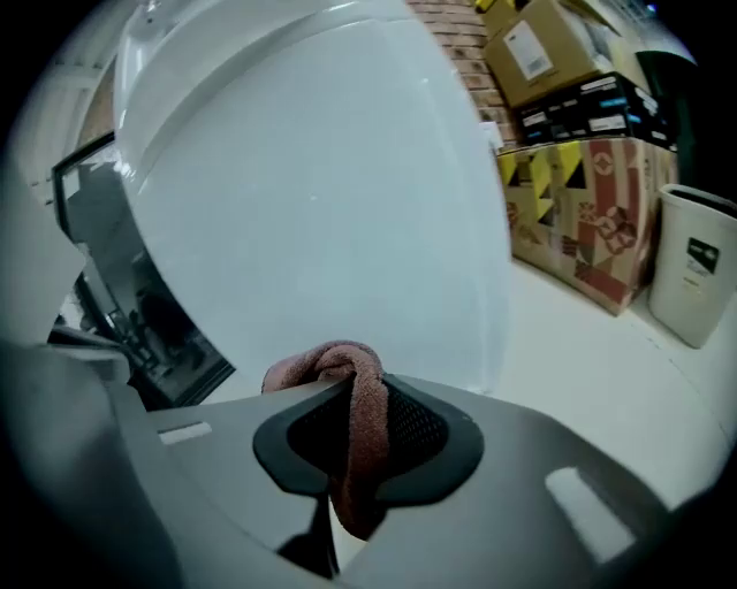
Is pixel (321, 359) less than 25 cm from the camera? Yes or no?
yes

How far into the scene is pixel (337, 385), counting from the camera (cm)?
8.7

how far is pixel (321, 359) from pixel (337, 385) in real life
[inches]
0.9

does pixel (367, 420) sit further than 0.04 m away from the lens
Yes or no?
yes

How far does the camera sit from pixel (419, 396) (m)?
0.071

